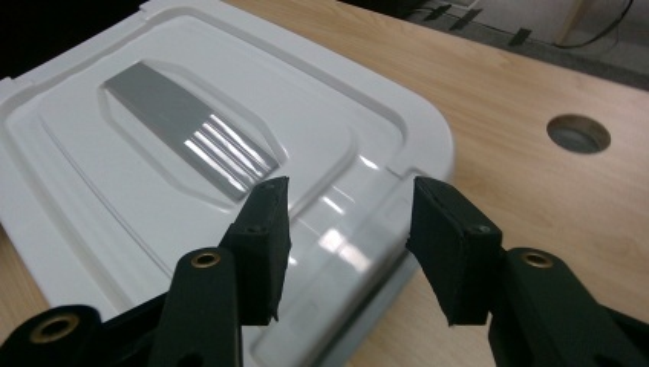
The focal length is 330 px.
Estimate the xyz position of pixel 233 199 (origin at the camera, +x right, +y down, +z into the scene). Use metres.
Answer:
(-0.059, 0.011, 0.218)

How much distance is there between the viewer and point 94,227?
0.21m

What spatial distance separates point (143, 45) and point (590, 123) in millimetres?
430

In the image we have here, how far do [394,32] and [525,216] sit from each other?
0.916 feet

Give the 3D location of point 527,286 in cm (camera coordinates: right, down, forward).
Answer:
(3.8, 1.9, 6.1)

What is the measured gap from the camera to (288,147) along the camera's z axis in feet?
0.76

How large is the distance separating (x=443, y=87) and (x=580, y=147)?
0.450 ft

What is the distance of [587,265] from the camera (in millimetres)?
233

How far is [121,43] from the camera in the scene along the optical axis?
317 mm

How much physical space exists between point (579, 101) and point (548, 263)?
33.7cm

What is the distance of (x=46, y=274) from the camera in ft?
0.62

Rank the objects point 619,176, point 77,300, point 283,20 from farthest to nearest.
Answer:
point 283,20 > point 619,176 > point 77,300

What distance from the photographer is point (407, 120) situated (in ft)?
0.73

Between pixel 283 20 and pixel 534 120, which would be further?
pixel 283 20

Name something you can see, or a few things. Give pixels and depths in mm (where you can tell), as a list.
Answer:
- box (153, 191): 227 mm
- grey rectangular inset (187, 127)

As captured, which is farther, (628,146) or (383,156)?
(628,146)

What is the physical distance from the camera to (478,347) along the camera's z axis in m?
0.21

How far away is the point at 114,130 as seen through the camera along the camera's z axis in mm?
260
